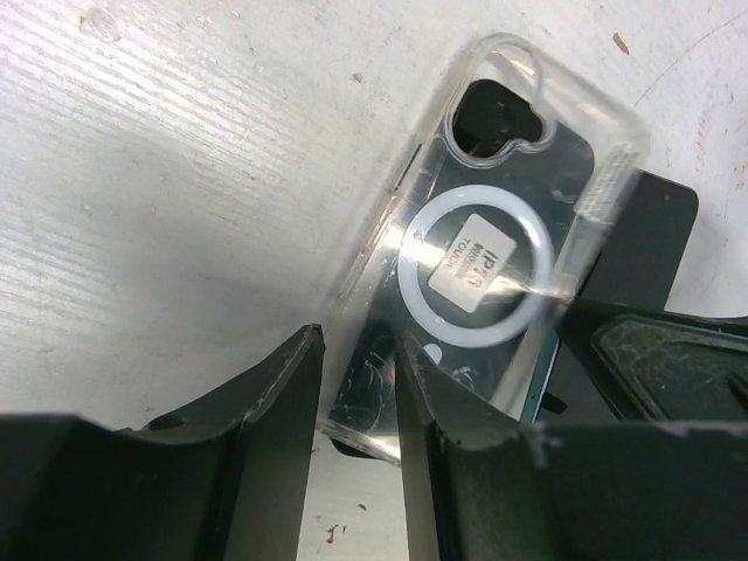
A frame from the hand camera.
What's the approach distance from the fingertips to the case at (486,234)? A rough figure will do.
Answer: Estimated 4 centimeters.
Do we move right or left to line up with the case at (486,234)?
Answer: Right, judging by the image.
